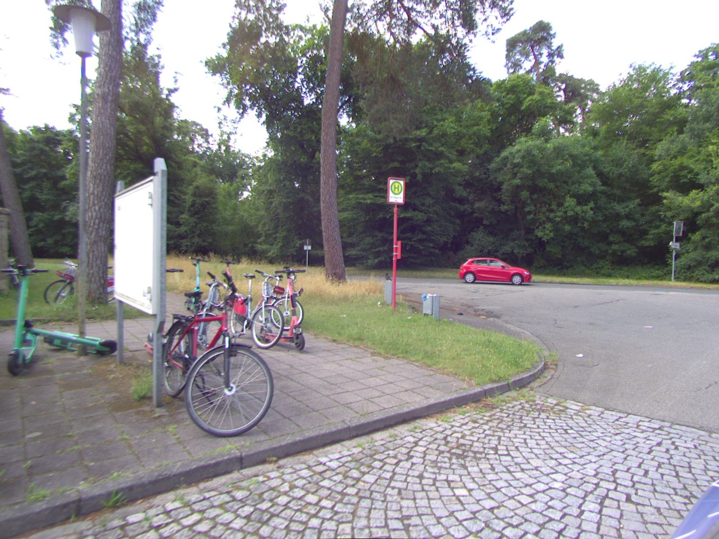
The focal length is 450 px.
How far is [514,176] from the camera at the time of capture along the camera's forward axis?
1388 inches

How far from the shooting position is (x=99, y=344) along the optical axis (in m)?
5.92

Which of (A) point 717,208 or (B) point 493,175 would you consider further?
(B) point 493,175

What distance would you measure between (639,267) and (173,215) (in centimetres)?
4156

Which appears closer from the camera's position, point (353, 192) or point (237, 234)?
point (353, 192)

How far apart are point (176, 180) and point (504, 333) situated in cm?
4215

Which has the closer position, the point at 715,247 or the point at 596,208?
the point at 715,247

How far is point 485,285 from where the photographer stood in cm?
2298

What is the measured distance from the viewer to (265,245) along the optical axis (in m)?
38.4

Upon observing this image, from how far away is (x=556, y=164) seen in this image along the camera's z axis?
3315 cm

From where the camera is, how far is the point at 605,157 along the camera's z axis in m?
40.2

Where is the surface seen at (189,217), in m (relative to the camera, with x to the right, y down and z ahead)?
(-15.44, -4.55, 40.92)

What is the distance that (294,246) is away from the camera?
37.9 meters

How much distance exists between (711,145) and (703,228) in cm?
580

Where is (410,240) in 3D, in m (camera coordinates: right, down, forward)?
(3.85, -2.16, 33.80)

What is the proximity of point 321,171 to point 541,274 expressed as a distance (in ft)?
83.5

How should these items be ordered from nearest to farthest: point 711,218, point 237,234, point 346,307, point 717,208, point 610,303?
point 346,307 → point 610,303 → point 717,208 → point 711,218 → point 237,234

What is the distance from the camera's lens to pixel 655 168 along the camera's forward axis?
3586 cm

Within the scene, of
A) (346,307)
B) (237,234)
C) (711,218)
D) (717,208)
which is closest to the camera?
(346,307)

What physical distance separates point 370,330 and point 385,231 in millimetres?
25877

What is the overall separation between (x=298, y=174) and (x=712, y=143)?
29.8m

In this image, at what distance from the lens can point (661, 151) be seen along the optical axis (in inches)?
1363

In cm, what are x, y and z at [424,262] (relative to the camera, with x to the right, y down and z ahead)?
(599, -68, 4105)
